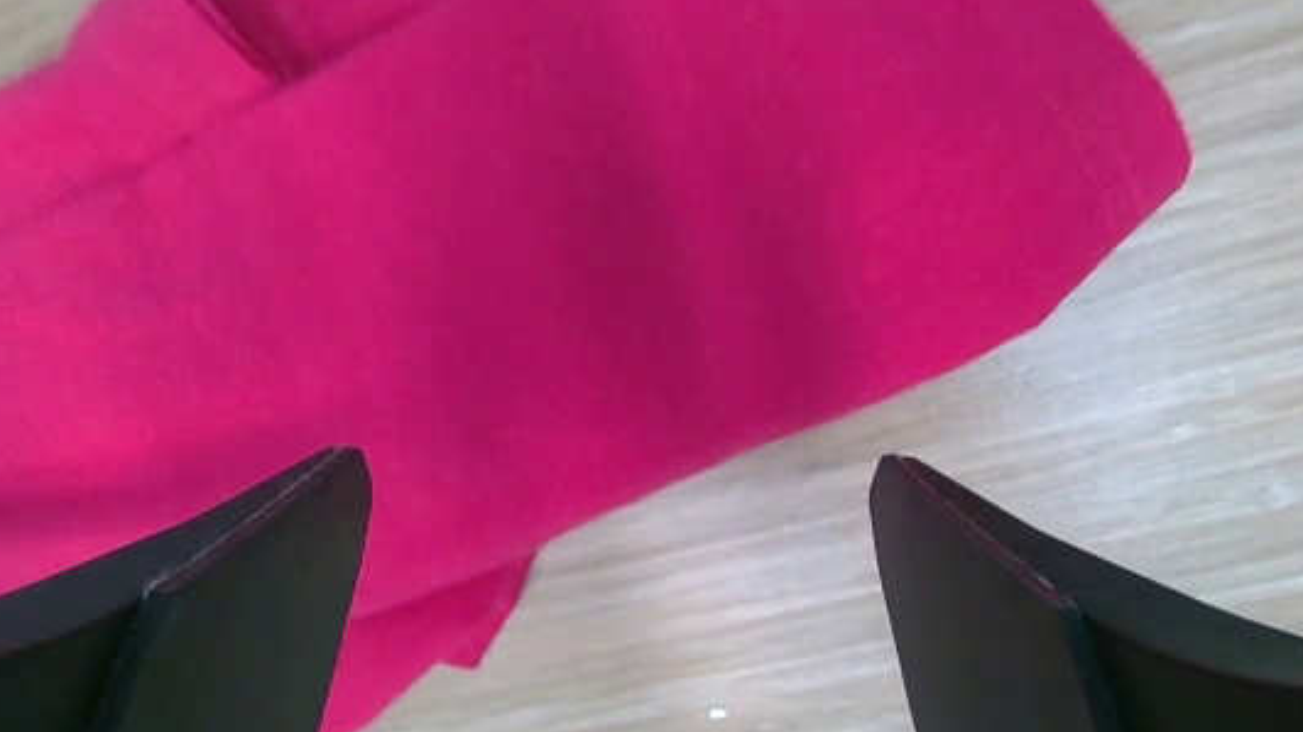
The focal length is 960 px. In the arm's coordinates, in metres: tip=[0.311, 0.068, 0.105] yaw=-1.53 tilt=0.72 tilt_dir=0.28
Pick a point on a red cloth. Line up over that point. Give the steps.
Red cloth: at (547, 211)
Where the gripper would land: (670, 402)
Gap right in the image ≈ -0.026 m
Gap up in the image ≈ 0.040 m
Image right, in the arm's axes = (cos(yaw), sin(yaw)) = (cos(-1.53), sin(-1.53)) = (0.041, -0.999)
Image up, in the arm's axes = (-sin(yaw), cos(yaw)) = (0.999, 0.041)
Move = gap right × image right + gap up × image up = -0.026 × (0.041, -0.999) + 0.040 × (0.999, 0.041) = (0.039, 0.028) m
Target = tip + move = (0.311, 0.068) + (0.039, 0.028) = (0.350, 0.096) m
Length of the move = √(0.039² + 0.028²) = 0.048 m
Already lined up (within 0.02 m)? 0.048 ≥ 0.02, so no
